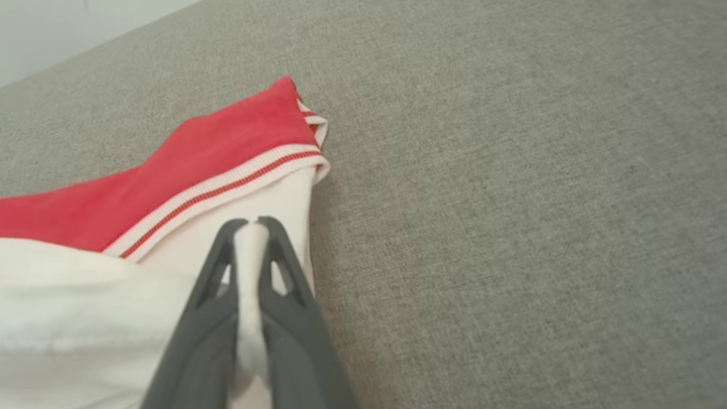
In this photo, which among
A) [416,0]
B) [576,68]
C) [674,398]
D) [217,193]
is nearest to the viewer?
[674,398]

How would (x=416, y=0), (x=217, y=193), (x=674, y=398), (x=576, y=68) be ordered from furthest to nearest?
(x=416, y=0) → (x=576, y=68) → (x=217, y=193) → (x=674, y=398)

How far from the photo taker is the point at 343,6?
281 mm

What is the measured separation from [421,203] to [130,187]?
0.364 ft

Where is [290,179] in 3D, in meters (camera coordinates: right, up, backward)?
(-0.024, 0.009, -0.160)

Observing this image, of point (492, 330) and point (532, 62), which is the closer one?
point (492, 330)

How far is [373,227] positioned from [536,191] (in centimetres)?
5.2

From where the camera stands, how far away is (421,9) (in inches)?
10.09

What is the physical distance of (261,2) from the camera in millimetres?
319

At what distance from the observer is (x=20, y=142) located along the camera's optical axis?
259 mm

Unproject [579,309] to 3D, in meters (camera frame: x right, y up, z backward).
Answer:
(0.056, -0.028, -0.140)

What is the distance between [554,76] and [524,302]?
0.10 m

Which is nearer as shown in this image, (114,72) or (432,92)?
(432,92)

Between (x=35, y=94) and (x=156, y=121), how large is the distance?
150mm

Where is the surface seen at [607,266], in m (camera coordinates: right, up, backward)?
(0.065, -0.017, -0.146)

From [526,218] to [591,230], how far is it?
0.68 inches

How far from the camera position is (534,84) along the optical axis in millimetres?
198

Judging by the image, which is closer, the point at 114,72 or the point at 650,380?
the point at 650,380

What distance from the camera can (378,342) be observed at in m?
0.14

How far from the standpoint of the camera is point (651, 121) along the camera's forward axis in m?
0.18

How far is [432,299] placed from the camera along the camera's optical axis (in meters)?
0.15

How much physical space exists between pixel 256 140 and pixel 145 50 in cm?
19.6

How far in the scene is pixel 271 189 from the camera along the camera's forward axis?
15.9 centimetres
